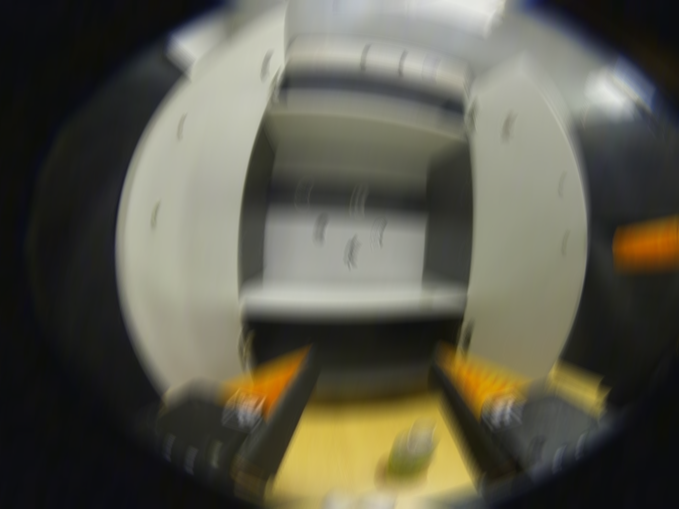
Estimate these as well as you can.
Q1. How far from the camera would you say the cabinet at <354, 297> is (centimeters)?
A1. 45.4 cm

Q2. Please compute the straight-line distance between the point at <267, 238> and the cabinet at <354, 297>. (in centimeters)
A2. 31.5 cm

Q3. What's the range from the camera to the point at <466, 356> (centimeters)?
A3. 39.2 cm

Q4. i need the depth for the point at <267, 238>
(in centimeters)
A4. 61.2 cm

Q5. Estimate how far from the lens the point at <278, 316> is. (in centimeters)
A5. 61.9 cm

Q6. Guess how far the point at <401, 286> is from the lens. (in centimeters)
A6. 57.4 cm

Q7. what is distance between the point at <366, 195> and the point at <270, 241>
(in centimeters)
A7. 30.3 cm

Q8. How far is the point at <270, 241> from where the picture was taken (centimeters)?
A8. 61.3 cm

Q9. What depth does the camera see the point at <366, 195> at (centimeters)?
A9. 63.0 cm

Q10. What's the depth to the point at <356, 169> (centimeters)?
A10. 62.1 cm

